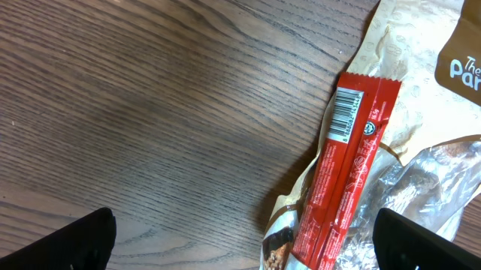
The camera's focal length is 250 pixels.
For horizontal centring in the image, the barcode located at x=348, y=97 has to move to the left.
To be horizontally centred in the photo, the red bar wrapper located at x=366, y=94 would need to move left.
